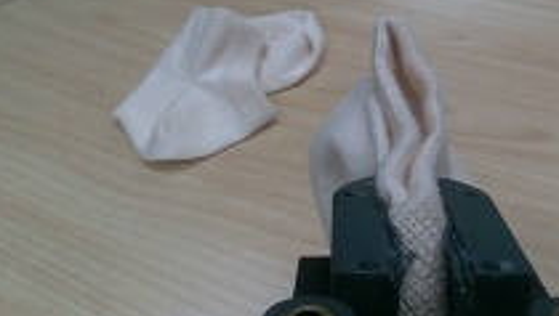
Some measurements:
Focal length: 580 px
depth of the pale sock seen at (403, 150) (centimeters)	11.1
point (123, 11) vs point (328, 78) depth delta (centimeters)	9.6
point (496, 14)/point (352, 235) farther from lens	point (496, 14)
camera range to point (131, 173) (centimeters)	29.6
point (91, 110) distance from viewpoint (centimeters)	34.2
